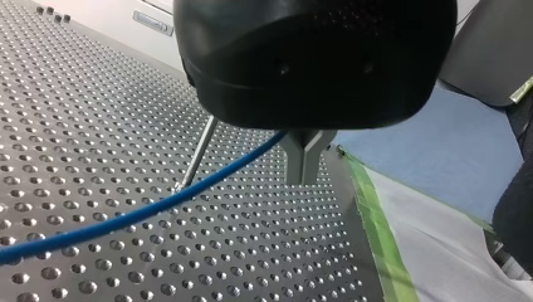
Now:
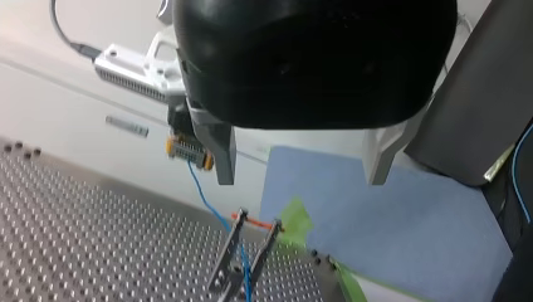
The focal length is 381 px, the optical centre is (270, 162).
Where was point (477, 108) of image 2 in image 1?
[513, 27]
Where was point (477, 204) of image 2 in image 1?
[498, 125]
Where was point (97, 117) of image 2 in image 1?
[124, 9]
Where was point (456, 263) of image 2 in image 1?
[467, 174]
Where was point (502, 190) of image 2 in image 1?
[527, 113]
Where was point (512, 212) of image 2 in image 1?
out of view
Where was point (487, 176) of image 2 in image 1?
[513, 98]
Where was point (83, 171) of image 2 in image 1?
[109, 40]
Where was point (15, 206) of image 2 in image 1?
[46, 48]
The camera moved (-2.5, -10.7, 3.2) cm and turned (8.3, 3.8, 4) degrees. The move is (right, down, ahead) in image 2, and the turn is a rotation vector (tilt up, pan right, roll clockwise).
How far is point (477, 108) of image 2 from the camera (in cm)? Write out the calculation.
In image 1: (513, 27)
Lens distortion: small
Corrected for the turn = (513, 27) rotated by (-8.3, -3.8, -4) degrees = (463, 76)
Shift in y = 76 - 108 = -32 px
Pixels from centre = 76 - 162 = -86 px
Depth = (focal length * move down - pixels from centre * move ahead) / shift = (381 * (-10.7) - (-86) * 3.2) / (-32) = (-4076.7 - (-275.2)) / (-32) = -3801.5 / (-32) = 118.8 cm
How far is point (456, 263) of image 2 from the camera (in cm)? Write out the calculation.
In image 1: (467, 174)
Lens distortion: small
Corrected for the turn = (467, 174) rotated by (-8.3, -3.8, -4) degrees = (440, 216)
Shift in y = 216 - 263 = -47 px
Pixels from centre = 216 - 162 = 54 px
Depth = (focal length * move down - pixels from centre * move ahead) / shift = (381 * (-10.7) - 54 * 3.2) / (-47) = (-4076.7 - 172.8) / (-47) = -4249.5 / (-47) = 90.4 cm
